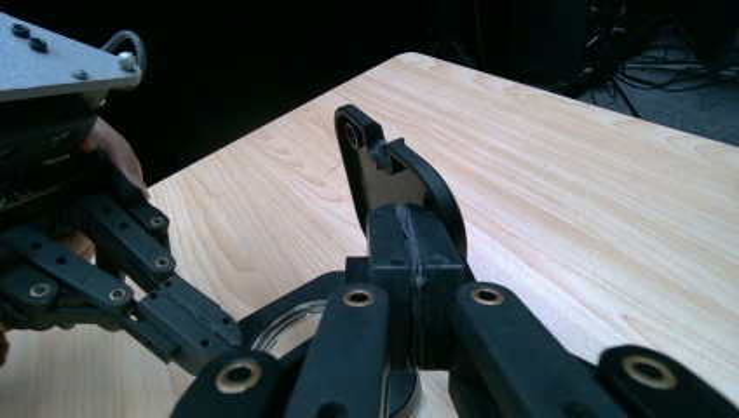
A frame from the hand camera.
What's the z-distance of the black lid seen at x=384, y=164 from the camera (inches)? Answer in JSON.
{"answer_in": 5.4}
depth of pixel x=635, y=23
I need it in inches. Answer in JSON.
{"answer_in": 54.5}
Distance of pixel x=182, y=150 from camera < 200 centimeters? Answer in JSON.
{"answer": true}
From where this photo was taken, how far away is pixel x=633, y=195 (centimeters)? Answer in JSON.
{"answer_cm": 28.0}
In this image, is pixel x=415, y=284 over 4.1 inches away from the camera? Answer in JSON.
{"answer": false}
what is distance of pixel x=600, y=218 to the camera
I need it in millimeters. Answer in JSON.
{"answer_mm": 272}
